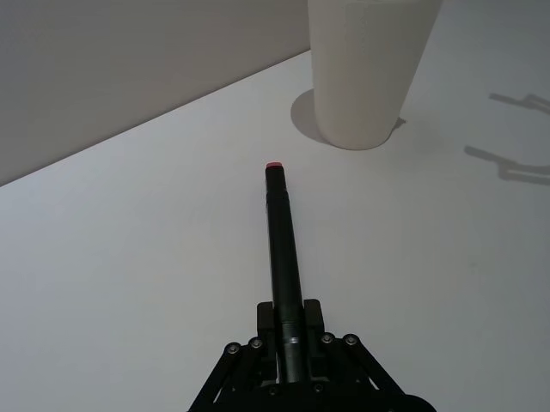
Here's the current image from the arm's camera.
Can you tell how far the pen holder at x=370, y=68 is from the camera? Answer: about 20.5 cm
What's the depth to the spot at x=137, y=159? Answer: about 26.9 cm
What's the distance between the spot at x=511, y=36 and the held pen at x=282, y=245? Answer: about 39.9 cm
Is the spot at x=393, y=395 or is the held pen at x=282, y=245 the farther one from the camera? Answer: the held pen at x=282, y=245
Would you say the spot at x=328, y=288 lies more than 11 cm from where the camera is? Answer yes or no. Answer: yes
